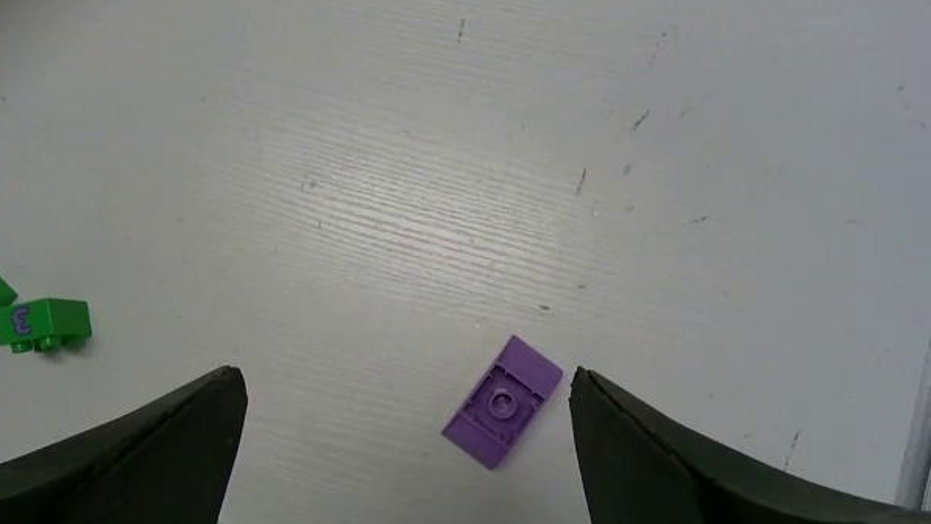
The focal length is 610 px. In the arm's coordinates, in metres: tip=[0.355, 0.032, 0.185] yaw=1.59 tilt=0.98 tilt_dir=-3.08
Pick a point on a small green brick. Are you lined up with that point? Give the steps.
Small green brick: at (46, 325)
Spot straight below the gripper: (444, 375)
Offset right in the picture ≈ -0.199 m
Offset up in the picture ≈ 0.024 m
Picture right, in the arm's axes = (cos(yaw), sin(yaw)) = (cos(1.59), sin(1.59)) = (-0.019, 1.000)
Picture up, in the arm's axes = (-sin(yaw), cos(yaw)) = (-1.000, -0.019)
Move = offset right × picture right + offset up × picture up = -0.199 × (-0.019, 1.000) + 0.024 × (-1.000, -0.019) = (-0.020, -0.199) m
Goal = tip + move = (0.355, 0.032) + (-0.020, -0.199) = (0.335, -0.167) m
Distance to move = √((-0.020)² + (-0.199)²) = 0.200 m
Lined up (within 0.02 m)? 0.200 ≥ 0.02, so no
